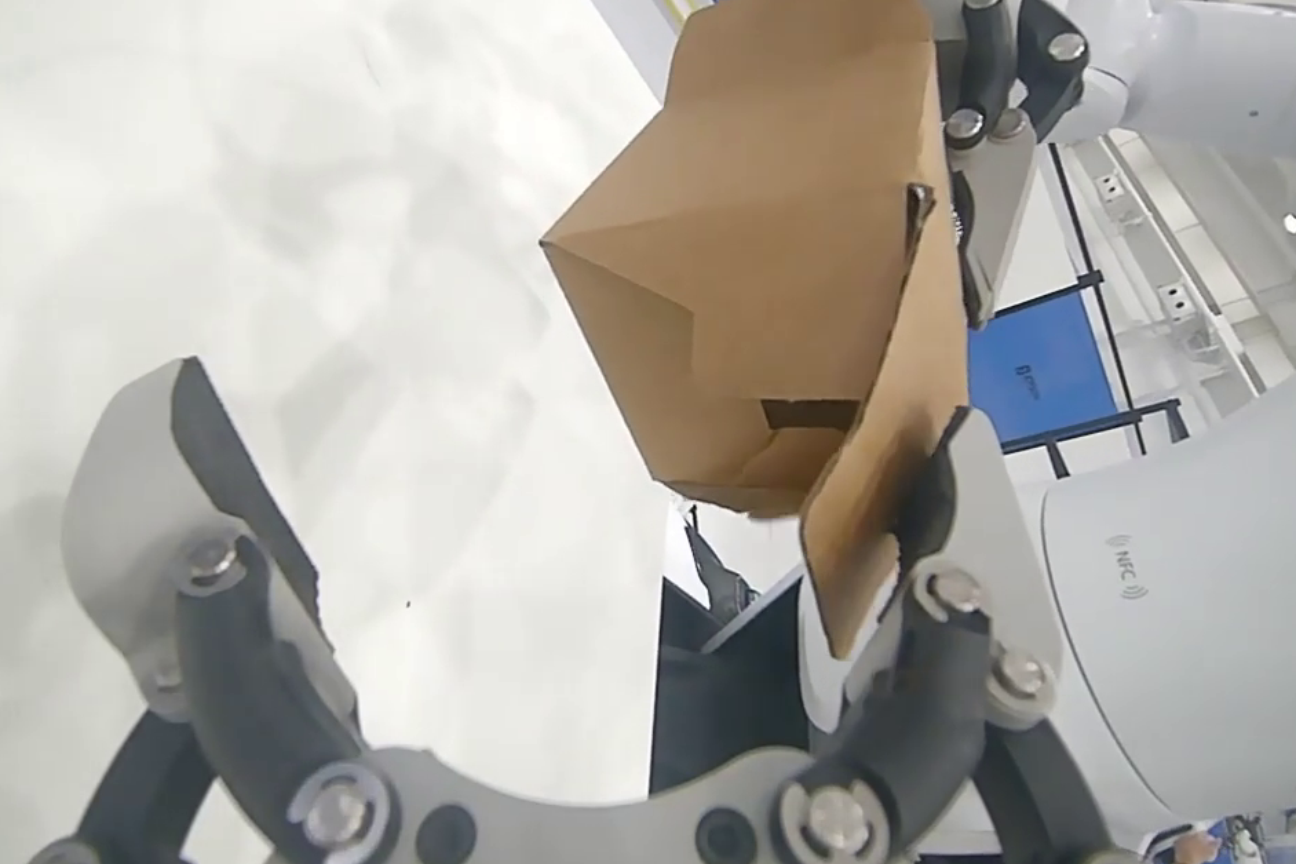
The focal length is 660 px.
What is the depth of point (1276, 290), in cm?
429.2
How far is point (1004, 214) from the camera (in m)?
0.154
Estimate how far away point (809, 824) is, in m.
0.056
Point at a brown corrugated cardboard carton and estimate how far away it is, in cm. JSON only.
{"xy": [762, 274], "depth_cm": 11.9}
